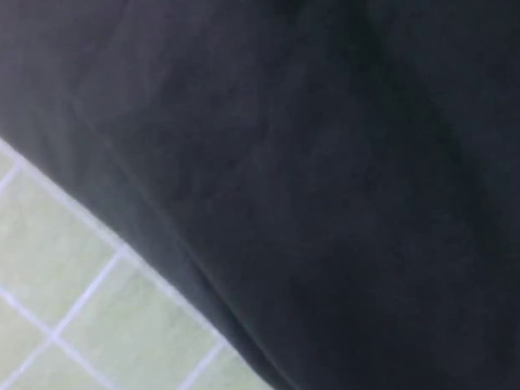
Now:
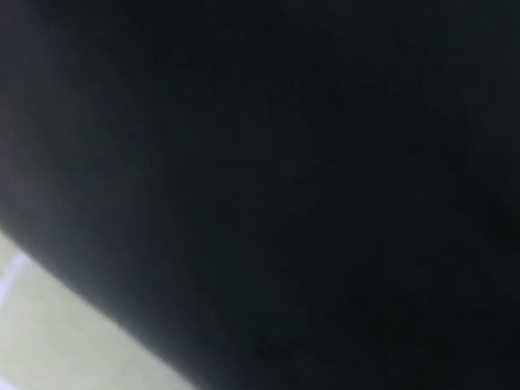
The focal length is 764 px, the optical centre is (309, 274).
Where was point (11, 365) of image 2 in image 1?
out of view
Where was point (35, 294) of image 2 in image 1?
[211, 384]
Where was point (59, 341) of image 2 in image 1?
out of view
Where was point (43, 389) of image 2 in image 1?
out of view
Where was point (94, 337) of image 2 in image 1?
out of view
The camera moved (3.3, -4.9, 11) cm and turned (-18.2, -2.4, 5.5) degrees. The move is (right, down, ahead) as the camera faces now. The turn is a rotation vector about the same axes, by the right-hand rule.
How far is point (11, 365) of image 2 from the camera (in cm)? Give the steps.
Same point in image 1: out of view, so can't triangulate
Depth ≈ 16.6 cm
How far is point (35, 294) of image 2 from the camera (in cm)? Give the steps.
Same point in image 1: (211, 384)
Lens distortion: small
Corrected for the turn = (211, 384) rotated by (18.2, 2.4, -5.5) degrees = (243, 147)
Shift in x = 243 - 35 = 208 px
Pixels from centre = 243 - 309 = -66 px
Depth = (focal length · move right - pixels from centre · move ahead) / shift = (764 · 3.3 - (-66) · 11) / 208 = (2521.2 - (-726)) / 208 = 3247.2 / 208 = 15.6 cm
